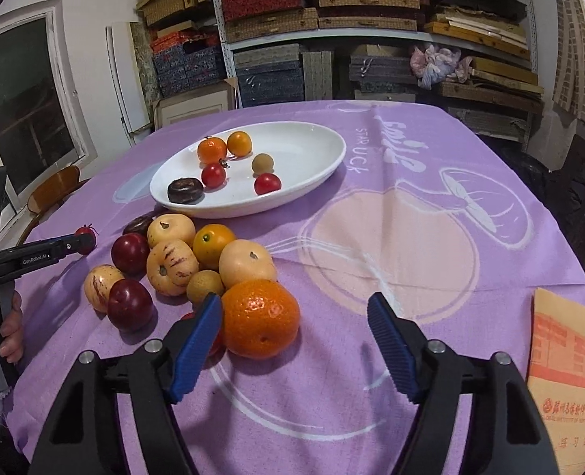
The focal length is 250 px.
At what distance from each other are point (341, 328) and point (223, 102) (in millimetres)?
1475

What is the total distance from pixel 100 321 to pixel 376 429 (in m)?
0.229

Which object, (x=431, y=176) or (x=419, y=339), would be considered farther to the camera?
(x=431, y=176)

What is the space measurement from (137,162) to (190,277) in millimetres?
487

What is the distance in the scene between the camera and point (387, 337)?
88 mm

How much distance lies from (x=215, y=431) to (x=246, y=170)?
29.5 centimetres

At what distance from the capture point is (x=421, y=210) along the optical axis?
8.90 inches

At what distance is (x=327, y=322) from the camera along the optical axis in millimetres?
154

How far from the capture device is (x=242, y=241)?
176 millimetres

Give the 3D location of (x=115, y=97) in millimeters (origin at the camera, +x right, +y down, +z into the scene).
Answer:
(-1122, -877, 1084)

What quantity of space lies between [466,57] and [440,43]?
163mm

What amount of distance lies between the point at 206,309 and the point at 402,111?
0.635 metres

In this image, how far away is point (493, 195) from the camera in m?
0.232

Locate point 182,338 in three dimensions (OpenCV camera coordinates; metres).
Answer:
(-0.039, 0.036, 0.076)

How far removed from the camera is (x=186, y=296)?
0.602 feet

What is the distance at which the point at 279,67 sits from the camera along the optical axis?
117.7cm

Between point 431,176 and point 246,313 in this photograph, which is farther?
point 431,176

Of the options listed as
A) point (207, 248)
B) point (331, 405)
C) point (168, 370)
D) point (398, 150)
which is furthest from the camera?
point (398, 150)

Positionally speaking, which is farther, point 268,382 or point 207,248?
point 207,248

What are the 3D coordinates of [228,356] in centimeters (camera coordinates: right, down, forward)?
(-4.1, 7.6, 14.3)

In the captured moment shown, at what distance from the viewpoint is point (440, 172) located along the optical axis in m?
0.281

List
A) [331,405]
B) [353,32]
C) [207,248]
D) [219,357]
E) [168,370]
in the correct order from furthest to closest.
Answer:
[353,32], [207,248], [219,357], [331,405], [168,370]

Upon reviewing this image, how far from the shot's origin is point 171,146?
0.518 m
